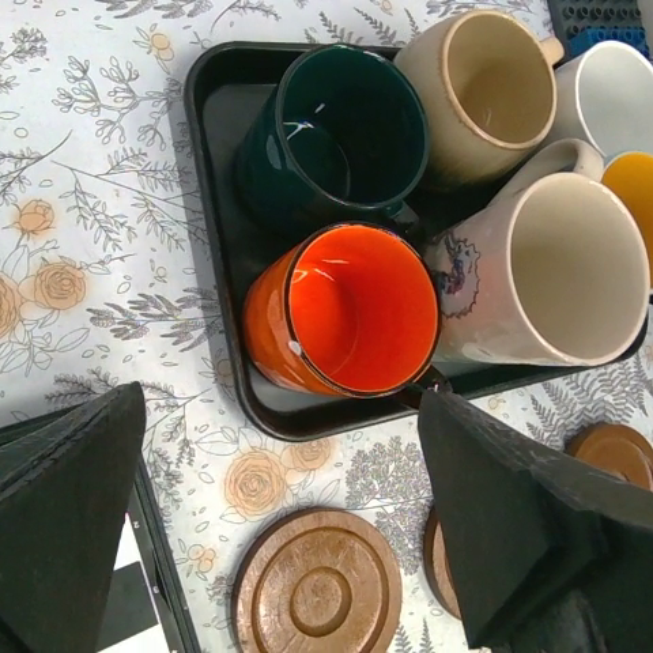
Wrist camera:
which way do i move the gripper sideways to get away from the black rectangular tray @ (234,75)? Right
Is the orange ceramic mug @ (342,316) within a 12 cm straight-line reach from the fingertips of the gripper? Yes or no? No
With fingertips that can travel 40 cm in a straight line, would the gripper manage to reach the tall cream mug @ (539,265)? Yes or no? Yes
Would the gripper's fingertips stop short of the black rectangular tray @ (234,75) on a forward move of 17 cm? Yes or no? Yes
